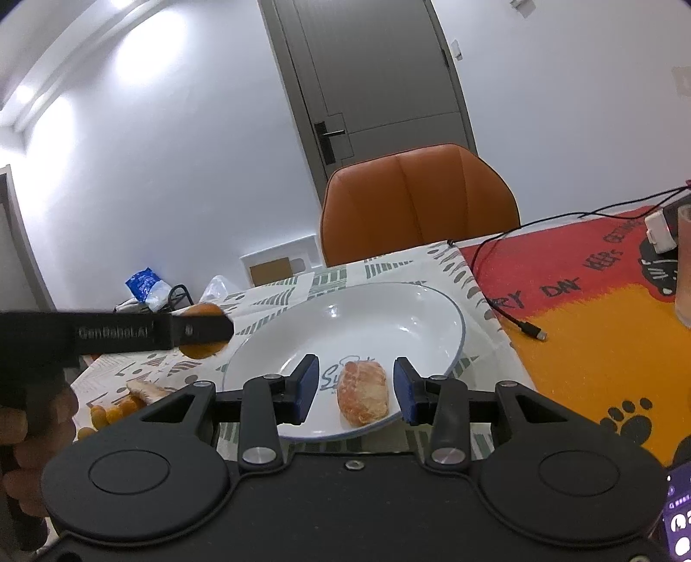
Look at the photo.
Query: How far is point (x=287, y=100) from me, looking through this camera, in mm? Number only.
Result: 1472
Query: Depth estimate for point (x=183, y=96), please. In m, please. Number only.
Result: 1.43
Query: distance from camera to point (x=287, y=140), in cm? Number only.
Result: 156
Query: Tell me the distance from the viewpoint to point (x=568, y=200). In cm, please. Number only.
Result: 86
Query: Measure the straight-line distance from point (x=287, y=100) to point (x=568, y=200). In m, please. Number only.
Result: 1.40
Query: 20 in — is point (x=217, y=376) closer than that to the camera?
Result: Yes.
